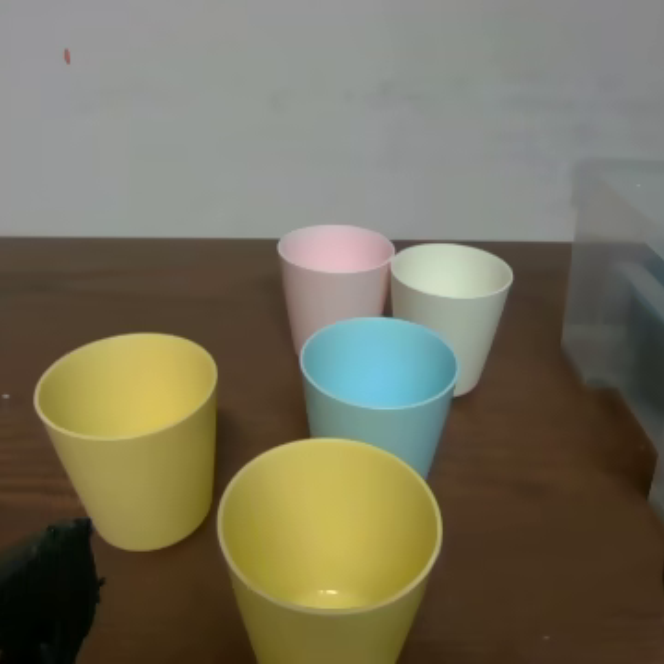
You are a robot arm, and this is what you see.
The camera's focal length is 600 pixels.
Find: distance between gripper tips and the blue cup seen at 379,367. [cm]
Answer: 22.8 cm.
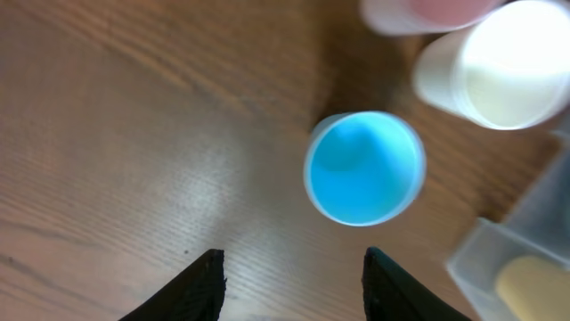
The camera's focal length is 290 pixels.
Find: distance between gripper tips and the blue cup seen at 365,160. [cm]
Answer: 18.2 cm.
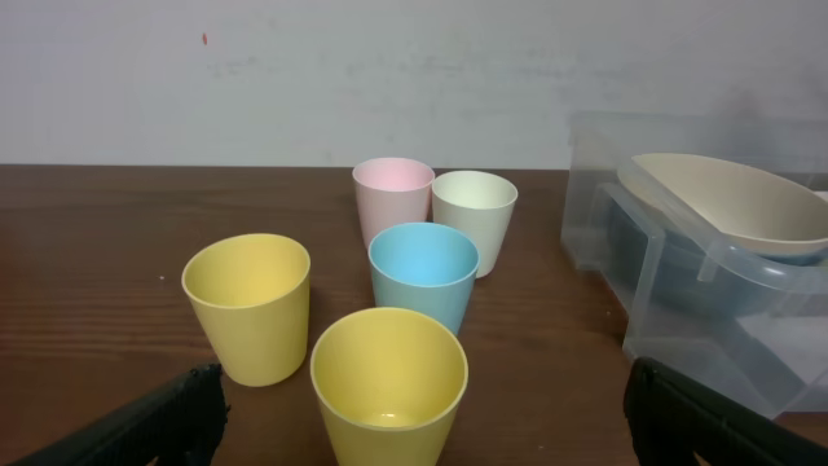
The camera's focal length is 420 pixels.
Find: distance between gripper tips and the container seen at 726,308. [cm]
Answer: 22.7 cm.
